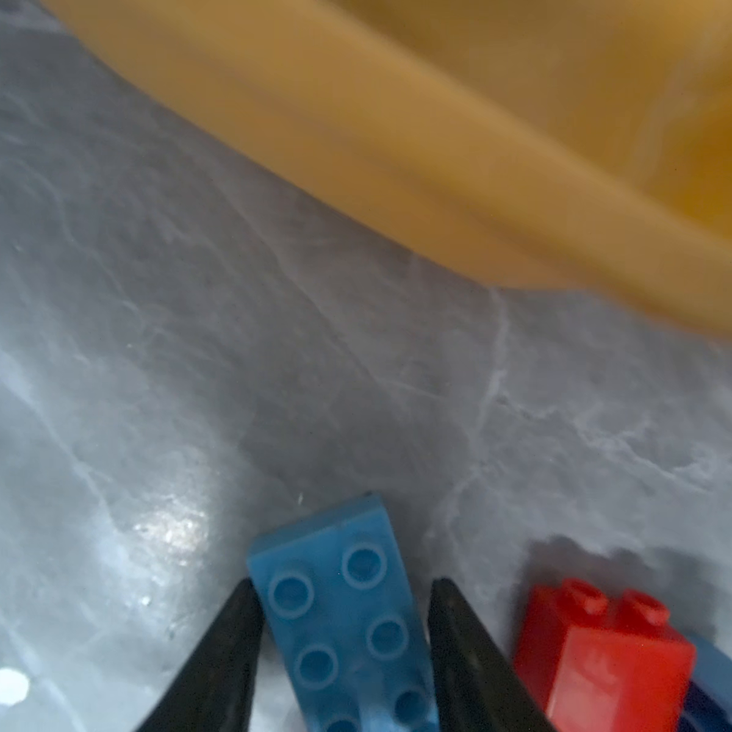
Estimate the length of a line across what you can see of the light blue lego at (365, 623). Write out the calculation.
True size ≈ 2.9 cm
Edge pixels: (281, 652), (414, 607)
Apparent size = √((414 − 281)² + (652 − 607)²) = 140 px
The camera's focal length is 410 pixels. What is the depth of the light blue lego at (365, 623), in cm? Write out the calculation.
Depth = focal length × true size / apparent size = 410 × 2.9 / 140 = 8.5 cm
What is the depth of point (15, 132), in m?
0.084
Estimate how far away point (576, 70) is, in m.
0.089
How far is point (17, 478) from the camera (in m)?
0.089
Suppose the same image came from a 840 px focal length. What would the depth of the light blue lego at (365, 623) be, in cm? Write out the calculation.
Depth = focal length × true size / apparent size = 840 × 2.9 / 140 = 17.4 cm
